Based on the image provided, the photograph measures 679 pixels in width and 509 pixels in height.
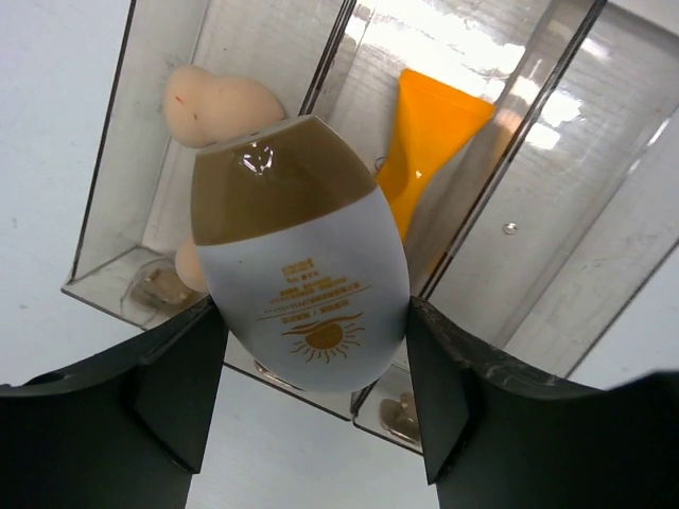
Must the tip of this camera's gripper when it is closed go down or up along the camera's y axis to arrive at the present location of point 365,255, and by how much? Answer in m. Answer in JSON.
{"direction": "up", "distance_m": 0.018}

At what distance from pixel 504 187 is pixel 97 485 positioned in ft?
0.709

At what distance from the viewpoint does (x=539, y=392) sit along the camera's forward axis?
6.3 cm

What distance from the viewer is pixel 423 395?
0.388 ft

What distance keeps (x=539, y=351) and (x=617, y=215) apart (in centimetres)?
8.4

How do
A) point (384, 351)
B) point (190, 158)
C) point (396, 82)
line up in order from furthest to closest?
point (190, 158)
point (396, 82)
point (384, 351)

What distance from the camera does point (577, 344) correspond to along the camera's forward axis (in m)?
0.191

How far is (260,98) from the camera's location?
19.8 cm

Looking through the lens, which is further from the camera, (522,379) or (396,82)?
(396,82)

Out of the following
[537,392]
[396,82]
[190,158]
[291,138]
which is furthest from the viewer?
[190,158]

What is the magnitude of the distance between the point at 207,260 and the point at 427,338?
0.065m

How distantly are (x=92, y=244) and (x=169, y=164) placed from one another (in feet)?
0.207

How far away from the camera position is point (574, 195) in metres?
0.219

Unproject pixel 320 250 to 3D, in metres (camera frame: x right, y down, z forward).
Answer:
(-0.003, -0.002, 0.115)

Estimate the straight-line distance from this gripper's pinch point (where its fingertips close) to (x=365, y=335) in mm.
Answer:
26

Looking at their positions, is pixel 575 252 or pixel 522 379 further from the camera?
pixel 575 252

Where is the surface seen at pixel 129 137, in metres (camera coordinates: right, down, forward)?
(-0.097, -0.059, 0.200)

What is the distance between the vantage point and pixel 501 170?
0.716 ft

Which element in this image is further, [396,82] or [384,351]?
[396,82]

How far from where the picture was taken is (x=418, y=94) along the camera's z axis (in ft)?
0.608

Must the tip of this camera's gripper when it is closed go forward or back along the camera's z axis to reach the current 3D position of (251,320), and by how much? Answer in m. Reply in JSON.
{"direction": "back", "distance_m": 0.022}

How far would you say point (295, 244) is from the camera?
0.373ft

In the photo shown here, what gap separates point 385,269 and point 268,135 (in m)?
0.051

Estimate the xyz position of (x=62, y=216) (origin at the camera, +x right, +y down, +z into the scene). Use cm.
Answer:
(-17.3, -2.7, 26.5)

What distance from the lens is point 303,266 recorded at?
0.383ft

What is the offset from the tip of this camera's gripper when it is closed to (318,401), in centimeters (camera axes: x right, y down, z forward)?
(-0.1, 5.5, 6.1)

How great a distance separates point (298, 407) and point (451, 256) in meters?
0.150
